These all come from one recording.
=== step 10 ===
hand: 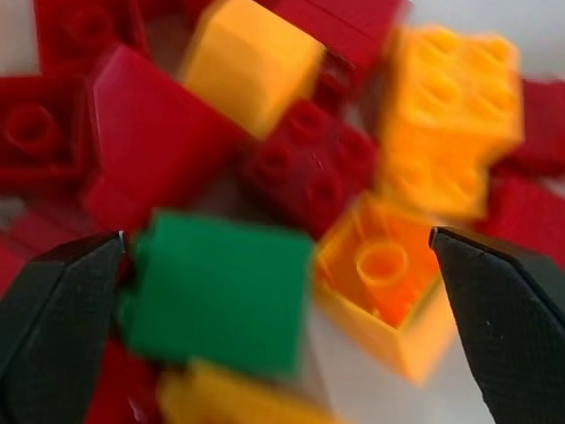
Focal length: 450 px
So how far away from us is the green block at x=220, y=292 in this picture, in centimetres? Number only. 9.8
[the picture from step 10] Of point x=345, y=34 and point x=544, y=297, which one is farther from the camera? point x=345, y=34
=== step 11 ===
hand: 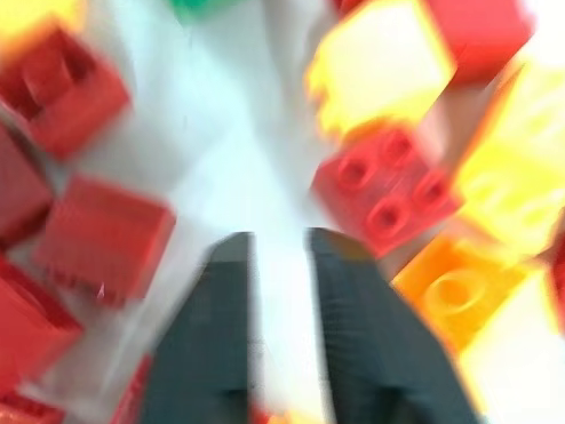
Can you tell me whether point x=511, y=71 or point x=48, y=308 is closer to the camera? point x=48, y=308
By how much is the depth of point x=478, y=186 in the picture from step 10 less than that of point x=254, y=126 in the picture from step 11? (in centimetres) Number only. 2.2
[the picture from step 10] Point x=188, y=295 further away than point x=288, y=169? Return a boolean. False
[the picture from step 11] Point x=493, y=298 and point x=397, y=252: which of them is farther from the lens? point x=397, y=252
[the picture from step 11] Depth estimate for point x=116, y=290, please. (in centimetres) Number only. 12.0
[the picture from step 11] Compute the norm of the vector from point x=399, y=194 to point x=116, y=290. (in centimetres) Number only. 8.2
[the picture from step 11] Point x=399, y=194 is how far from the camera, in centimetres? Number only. 12.7
